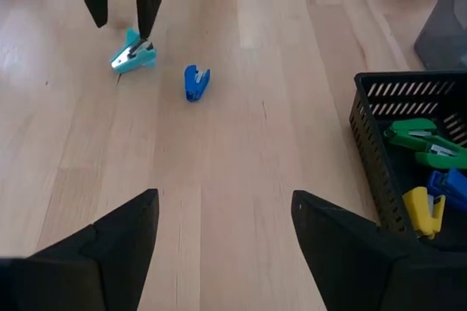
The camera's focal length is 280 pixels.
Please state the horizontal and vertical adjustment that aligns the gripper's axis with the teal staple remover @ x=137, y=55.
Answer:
Left by 85 millimetres and up by 49 millimetres.
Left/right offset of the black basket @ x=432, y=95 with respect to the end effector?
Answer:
Right by 202 millimetres.
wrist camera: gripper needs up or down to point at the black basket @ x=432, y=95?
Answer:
Up.
